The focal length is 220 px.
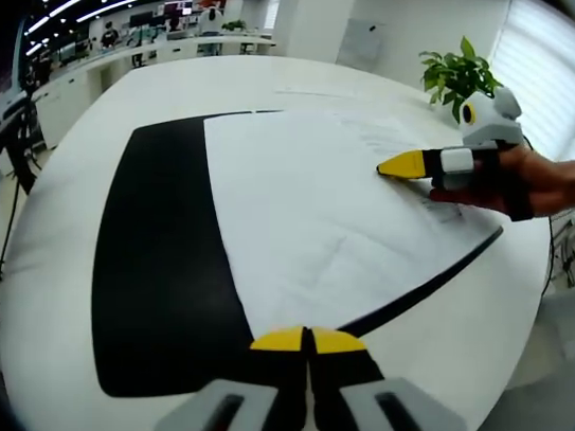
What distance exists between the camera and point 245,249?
0.498 ft

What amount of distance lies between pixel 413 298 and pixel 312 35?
3.022 meters

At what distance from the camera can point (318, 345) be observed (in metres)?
0.080

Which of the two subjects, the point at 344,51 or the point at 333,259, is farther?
the point at 344,51

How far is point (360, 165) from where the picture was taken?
242 mm

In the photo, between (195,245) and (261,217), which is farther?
(261,217)

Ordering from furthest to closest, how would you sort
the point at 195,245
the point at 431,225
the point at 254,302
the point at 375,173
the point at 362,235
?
1. the point at 375,173
2. the point at 431,225
3. the point at 362,235
4. the point at 195,245
5. the point at 254,302

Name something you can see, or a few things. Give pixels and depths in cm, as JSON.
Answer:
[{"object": "potted plant", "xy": [457, 76], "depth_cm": 51.8}]

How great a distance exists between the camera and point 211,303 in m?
0.125

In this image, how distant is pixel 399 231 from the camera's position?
179 mm

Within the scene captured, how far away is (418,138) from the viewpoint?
0.383 meters

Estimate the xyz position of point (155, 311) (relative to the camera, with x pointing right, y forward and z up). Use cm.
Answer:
(-8.5, 11.3, -5.9)

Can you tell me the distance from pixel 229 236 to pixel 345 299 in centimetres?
9.2

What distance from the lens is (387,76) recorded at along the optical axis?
2417 mm

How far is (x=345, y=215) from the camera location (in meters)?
0.185

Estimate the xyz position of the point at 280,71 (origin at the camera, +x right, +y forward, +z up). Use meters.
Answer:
(-0.031, 0.579, 0.438)

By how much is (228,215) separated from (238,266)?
46 millimetres

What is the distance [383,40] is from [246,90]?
10.331ft
